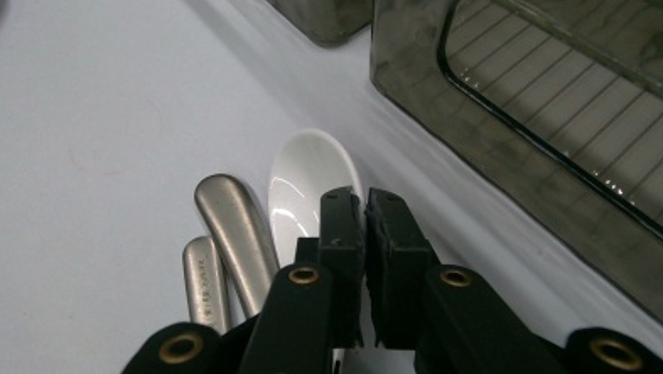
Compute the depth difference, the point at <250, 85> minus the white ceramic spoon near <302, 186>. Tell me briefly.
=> 3.8cm farther.
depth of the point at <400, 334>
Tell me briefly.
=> About 7.4cm from the camera.
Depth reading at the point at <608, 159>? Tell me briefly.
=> 13.1cm or so.
